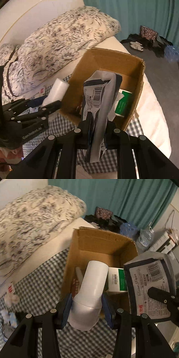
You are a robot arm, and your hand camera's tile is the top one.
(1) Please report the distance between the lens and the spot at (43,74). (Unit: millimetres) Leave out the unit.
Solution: 465
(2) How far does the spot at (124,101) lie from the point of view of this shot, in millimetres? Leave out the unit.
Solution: 240
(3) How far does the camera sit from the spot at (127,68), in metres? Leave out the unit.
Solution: 0.294
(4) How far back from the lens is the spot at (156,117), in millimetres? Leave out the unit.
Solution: 242
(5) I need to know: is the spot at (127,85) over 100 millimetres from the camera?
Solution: Yep.
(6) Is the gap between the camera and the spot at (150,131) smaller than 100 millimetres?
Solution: Nope.
